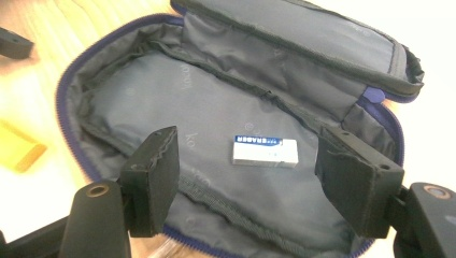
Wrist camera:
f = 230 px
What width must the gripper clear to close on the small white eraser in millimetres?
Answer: 19 mm
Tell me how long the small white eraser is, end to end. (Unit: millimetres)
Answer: 44 mm
